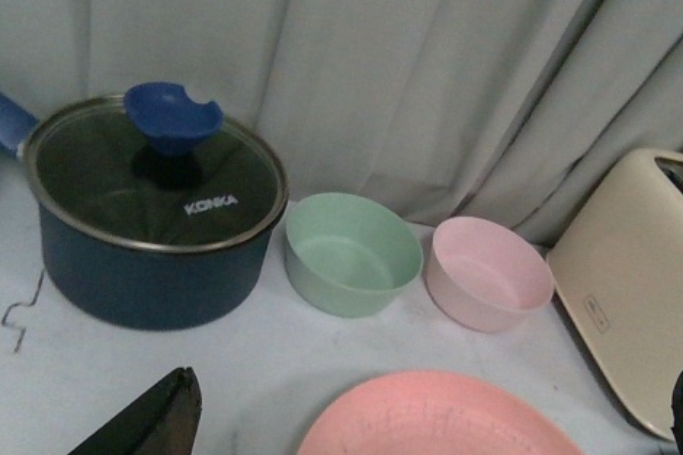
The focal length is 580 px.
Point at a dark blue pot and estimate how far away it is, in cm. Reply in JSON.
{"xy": [147, 272], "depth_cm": 35.2}
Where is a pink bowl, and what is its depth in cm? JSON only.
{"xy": [488, 272], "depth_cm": 56.7}
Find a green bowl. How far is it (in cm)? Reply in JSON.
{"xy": [350, 253], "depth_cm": 52.7}
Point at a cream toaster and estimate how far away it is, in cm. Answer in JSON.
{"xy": [677, 301], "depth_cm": 44.8}
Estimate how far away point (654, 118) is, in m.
0.506
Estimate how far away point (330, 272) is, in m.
0.506
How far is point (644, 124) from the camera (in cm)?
50.9
